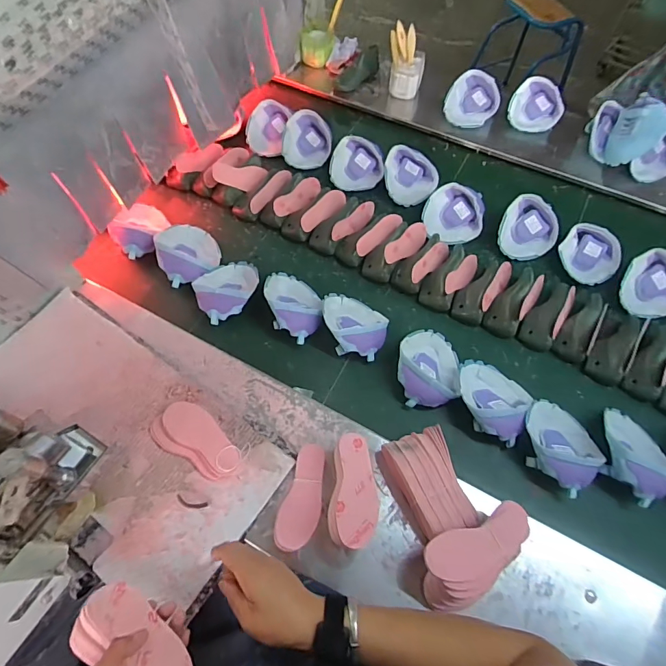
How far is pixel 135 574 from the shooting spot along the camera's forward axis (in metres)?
0.584

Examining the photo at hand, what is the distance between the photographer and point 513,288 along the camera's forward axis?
84.3 cm

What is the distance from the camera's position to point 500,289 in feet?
2.791

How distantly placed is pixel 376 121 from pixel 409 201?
13.34 inches

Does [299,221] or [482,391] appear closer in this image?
[482,391]

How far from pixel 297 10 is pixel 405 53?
317 millimetres

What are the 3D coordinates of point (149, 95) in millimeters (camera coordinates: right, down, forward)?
(-359, -464, 795)

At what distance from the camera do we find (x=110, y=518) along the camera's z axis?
24.65 inches

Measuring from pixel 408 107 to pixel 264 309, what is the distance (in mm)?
767

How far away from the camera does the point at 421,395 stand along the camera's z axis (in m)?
0.719

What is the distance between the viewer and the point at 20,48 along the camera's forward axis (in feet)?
1.889

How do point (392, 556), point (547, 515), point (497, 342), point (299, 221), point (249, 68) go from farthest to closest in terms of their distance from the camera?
point (249, 68) → point (299, 221) → point (497, 342) → point (547, 515) → point (392, 556)

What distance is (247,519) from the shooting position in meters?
0.626

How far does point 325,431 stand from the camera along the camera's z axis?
2.289ft

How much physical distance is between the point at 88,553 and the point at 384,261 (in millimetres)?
715

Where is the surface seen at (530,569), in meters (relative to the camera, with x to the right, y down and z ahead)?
(0.294, 0.351, 0.605)

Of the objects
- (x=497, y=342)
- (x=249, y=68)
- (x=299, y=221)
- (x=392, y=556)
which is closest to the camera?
(x=392, y=556)

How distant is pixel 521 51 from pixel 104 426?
109.87 inches

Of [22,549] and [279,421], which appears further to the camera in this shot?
[279,421]

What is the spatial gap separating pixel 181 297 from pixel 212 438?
35.3 centimetres

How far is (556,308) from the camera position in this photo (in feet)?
2.665

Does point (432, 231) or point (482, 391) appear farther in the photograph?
point (432, 231)

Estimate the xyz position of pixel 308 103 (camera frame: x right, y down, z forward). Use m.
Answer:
(-0.072, -0.676, 1.197)
